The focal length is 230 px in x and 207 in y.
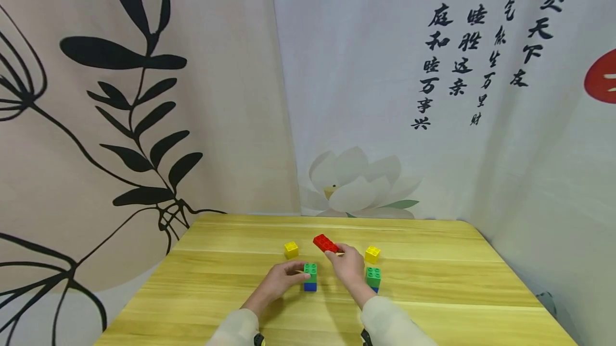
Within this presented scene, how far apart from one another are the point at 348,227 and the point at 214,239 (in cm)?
44.3

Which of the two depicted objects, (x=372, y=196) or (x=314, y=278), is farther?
(x=372, y=196)

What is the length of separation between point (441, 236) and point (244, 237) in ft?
2.11

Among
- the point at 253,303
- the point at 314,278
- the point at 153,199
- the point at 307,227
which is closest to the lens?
the point at 253,303

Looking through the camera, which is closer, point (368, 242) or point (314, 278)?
point (314, 278)

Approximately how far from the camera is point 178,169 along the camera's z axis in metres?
0.72

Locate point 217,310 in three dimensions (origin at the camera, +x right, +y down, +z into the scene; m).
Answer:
(-0.216, 0.348, 0.528)

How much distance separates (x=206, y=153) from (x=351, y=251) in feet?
1.74

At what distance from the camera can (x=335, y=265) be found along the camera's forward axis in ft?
1.66

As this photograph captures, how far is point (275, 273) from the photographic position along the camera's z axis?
20.16 inches

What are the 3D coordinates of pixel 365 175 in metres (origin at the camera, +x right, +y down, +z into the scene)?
(0.174, 0.006, 0.752)

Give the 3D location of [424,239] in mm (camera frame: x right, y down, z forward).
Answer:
(361, 237, 741)

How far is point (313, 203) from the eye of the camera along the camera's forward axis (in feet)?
2.68

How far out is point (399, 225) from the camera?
805mm

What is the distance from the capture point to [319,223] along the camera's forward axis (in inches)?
32.19

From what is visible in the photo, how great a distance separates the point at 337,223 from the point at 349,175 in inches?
7.99

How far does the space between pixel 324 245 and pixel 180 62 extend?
609mm

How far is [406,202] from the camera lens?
31.64 inches

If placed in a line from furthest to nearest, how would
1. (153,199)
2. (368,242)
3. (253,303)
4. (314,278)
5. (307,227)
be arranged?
(307,227) → (368,242) → (153,199) → (314,278) → (253,303)

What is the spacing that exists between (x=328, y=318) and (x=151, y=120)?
2.307 feet

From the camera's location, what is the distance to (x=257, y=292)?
0.47 meters

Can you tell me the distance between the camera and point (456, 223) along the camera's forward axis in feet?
2.67
